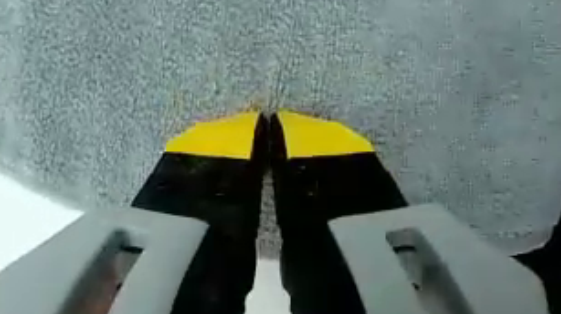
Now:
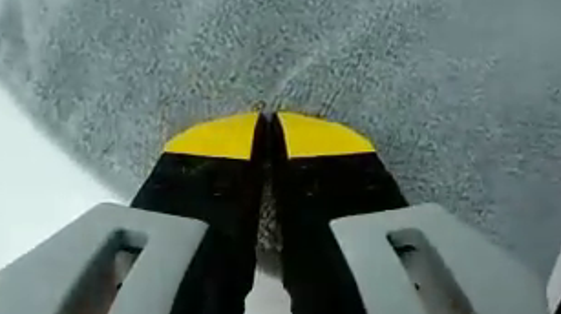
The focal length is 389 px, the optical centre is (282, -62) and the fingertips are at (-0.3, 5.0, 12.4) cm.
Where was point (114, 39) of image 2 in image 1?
[81, 87]
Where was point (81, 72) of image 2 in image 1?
[65, 132]
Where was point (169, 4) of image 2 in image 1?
[118, 29]
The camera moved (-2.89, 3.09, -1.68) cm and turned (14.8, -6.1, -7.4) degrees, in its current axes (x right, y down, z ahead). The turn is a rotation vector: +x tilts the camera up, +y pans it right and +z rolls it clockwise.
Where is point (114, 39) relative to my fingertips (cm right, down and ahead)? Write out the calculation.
Match in image 1: (81, 87)
Lens distortion: too large to triangulate
Estimated depth ≈ 14.0 cm
Right of the camera ≈ -6.6 cm
Down from the camera ≈ 4.0 cm
Offset = (right, down, depth) - fingertips = (-6.6, 4.0, 14.0) - (-0.3, 5.0, 12.4) = (-6.3, -1.0, 1.6) cm
Between the fingers? no
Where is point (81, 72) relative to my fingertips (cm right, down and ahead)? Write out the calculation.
Match in image 1: (65, 132)
Lens distortion: too large to triangulate
Estimated depth ≈ 13.0 cm
Right of the camera ≈ -7.8 cm
Down from the camera ≈ 5.2 cm
Offset = (right, down, depth) - fingertips = (-7.8, 5.2, 13.0) - (-0.3, 5.0, 12.4) = (-7.5, 0.2, 0.6) cm
Between the fingers? no
